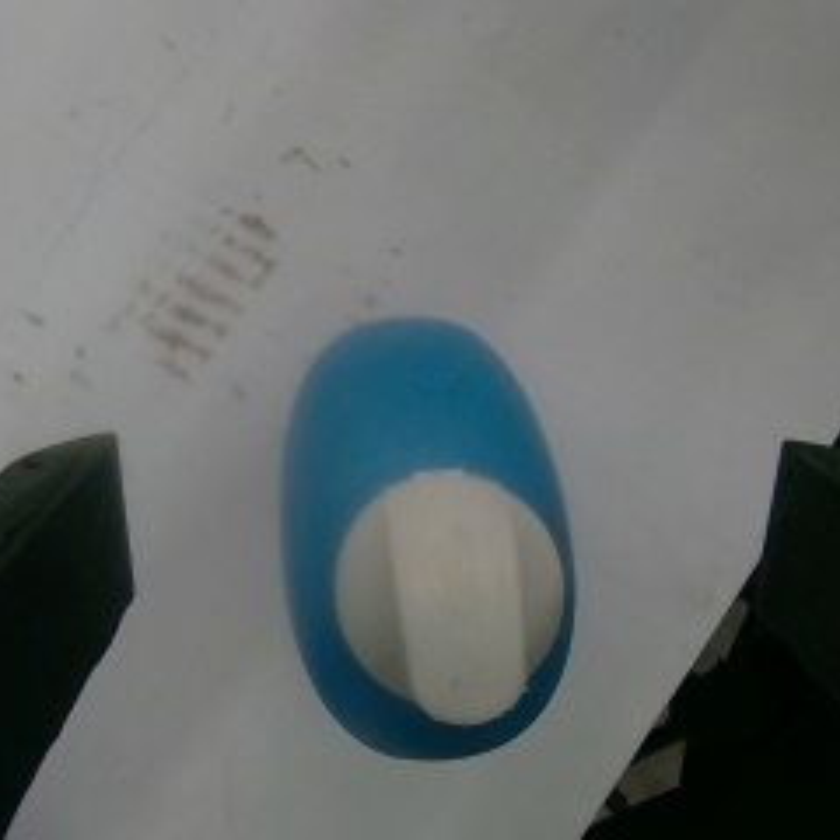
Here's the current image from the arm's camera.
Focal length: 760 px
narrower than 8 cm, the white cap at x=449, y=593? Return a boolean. true
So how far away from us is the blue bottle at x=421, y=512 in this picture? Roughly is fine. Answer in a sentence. Looking through the camera, the blue bottle at x=421, y=512 is about 11 cm away.
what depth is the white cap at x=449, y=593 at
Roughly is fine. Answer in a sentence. The white cap at x=449, y=593 lies at roughly 10 cm from the camera.
